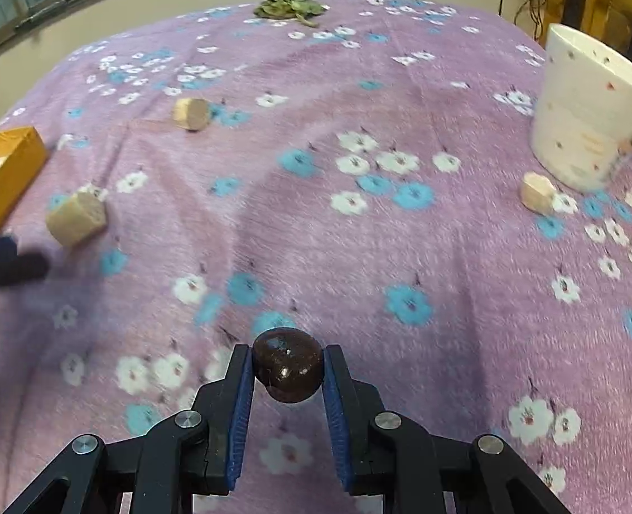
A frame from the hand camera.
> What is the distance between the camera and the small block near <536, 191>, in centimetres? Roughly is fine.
roughly 18 cm
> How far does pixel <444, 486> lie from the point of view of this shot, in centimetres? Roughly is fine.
roughly 6 cm
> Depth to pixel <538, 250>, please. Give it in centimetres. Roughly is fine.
roughly 17 cm
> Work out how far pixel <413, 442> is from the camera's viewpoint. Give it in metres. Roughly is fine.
roughly 0.07 m
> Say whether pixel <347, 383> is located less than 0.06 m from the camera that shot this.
no
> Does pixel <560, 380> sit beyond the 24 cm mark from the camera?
no
